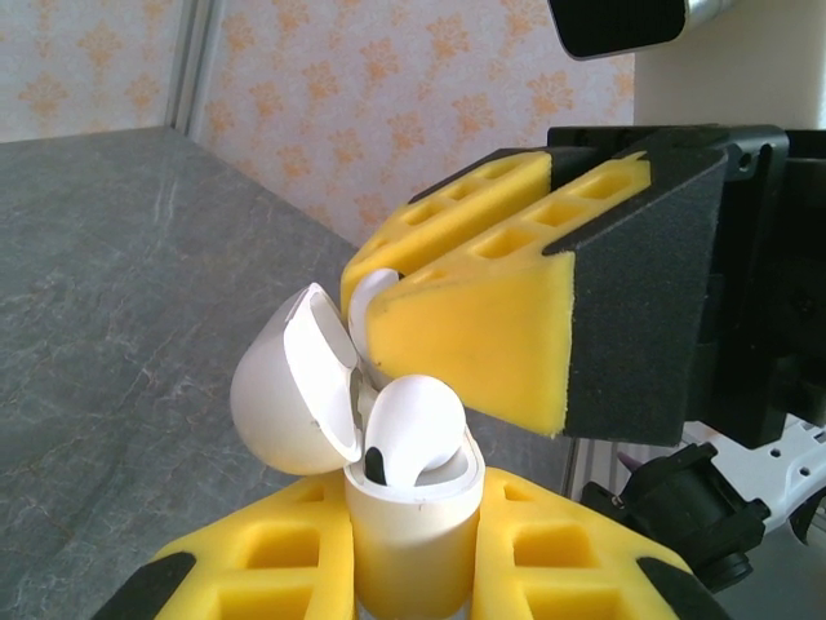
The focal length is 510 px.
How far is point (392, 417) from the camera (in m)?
0.07
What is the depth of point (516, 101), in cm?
60.8
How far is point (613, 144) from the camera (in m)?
0.13
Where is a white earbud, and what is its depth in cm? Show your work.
Position in the image: (414, 433)
Edges: (400, 487), (428, 376)
Apparent size = √((428 − 400)² + (487 − 376)²) = 114 px
Actual size ≈ 1.7 cm
Distance = focal length × actual size ÷ apparent size = 510 × 1.7 ÷ 114 = 7.6 cm
